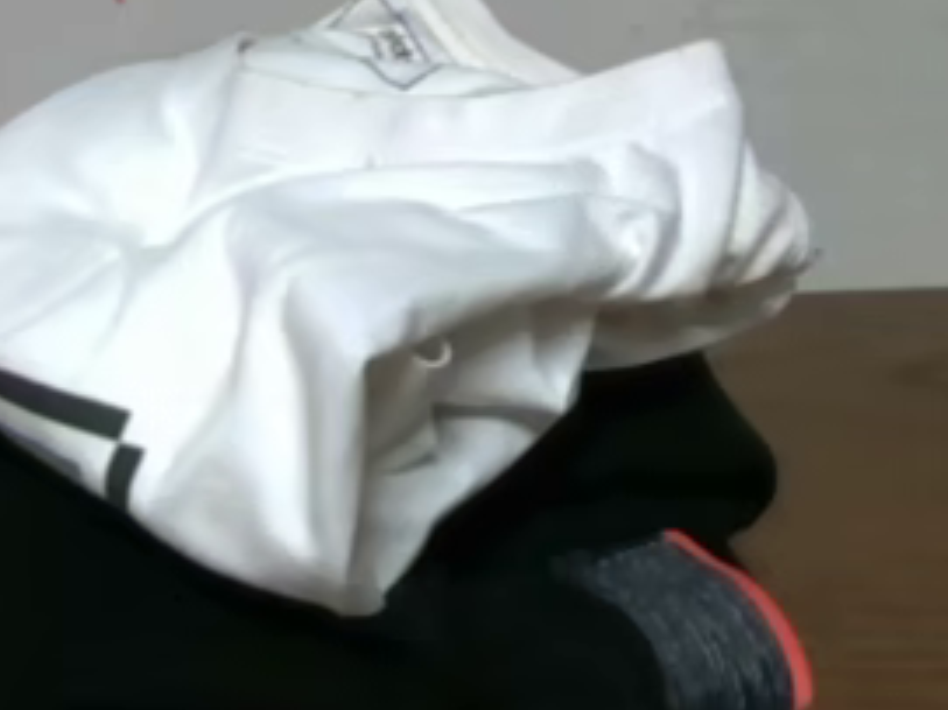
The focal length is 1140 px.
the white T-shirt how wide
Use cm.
Best guess: 18.2 cm.

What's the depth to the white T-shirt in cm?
22.1 cm, roughly.

